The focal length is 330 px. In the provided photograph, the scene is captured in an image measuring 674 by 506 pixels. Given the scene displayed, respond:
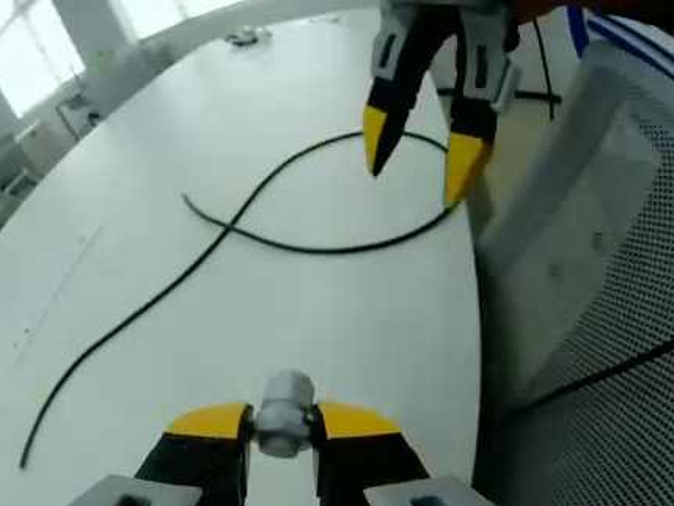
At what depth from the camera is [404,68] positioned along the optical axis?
19.7 cm

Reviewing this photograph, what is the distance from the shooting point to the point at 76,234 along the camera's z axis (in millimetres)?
470

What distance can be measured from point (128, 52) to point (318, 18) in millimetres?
1593

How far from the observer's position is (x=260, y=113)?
62.8 centimetres

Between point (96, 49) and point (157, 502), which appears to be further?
point (96, 49)

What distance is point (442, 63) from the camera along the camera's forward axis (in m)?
1.950

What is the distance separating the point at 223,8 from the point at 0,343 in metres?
2.319

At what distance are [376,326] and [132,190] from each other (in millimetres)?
507

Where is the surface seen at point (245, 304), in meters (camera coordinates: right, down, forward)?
(-0.091, 0.052, 0.323)

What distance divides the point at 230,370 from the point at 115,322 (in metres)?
0.175

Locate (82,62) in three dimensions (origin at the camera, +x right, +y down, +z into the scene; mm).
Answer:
(-2045, -1654, 1832)

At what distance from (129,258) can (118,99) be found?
1229mm

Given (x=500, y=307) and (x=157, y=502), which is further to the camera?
(x=500, y=307)

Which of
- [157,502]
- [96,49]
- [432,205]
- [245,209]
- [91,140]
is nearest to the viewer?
[157,502]

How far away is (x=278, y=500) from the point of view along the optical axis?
196 millimetres

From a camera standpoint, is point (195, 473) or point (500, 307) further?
point (500, 307)

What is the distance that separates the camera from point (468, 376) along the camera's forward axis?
24.3cm

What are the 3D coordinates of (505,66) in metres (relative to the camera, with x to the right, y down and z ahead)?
(0.099, -0.102, 0.148)

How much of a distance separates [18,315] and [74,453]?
12.58 inches

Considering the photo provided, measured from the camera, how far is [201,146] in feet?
1.892

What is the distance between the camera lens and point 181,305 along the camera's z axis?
0.333 meters

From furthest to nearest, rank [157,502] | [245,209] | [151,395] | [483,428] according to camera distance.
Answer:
1. [245,209]
2. [151,395]
3. [483,428]
4. [157,502]

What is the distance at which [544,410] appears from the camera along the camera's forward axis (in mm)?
197
